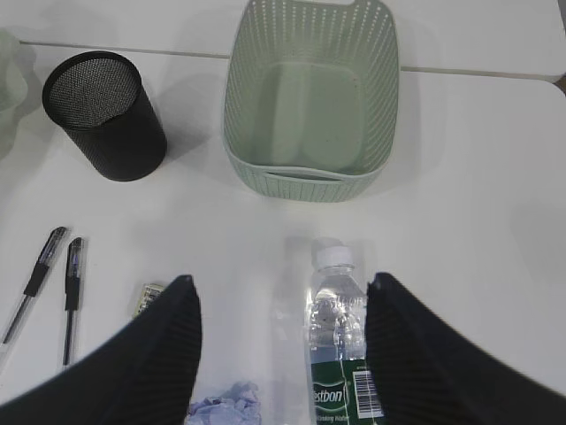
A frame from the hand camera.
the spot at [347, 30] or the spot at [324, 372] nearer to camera spot at [324, 372]
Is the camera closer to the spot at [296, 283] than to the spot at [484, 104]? yes
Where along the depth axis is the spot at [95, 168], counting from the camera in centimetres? 45
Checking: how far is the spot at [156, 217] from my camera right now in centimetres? 44
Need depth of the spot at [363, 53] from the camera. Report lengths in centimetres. 48
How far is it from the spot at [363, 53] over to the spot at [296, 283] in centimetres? 26
